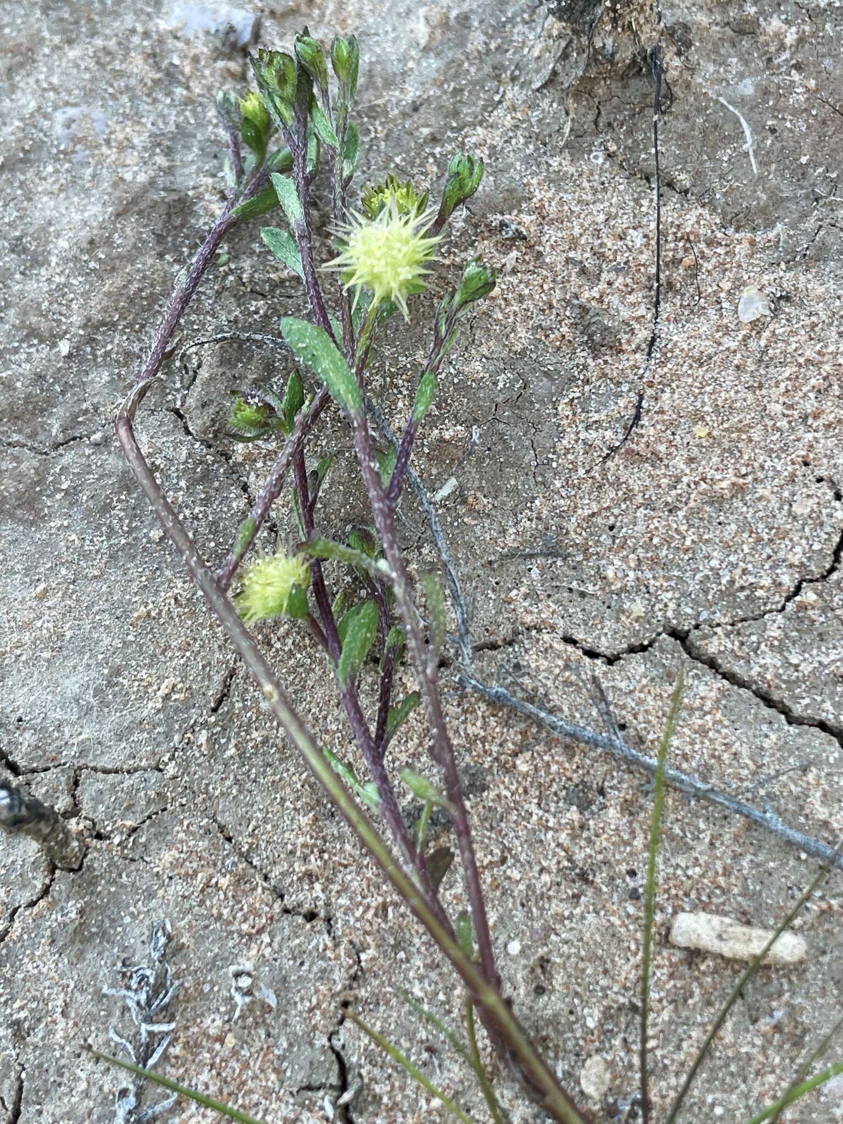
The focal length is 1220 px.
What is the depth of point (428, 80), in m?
0.204
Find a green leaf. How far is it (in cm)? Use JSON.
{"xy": [324, 361], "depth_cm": 14.9}
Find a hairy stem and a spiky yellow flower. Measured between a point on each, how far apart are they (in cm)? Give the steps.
Hairy stem: pixel (271, 488), depth ≈ 15.2 cm
Spiky yellow flower: pixel (387, 254), depth ≈ 14.2 cm
Difference across the image ≈ 3.1 cm
Depth difference = 15.2 - 14.2 = 1.0 cm
Straight-line distance = sqrt(difference across the image^2 + depth difference^2) = sqrt(3.1^2 + 1.0^2) = 3.3 cm
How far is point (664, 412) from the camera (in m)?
0.175
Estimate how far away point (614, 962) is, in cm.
15.0
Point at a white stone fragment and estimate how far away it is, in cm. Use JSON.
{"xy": [734, 939], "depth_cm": 14.7}
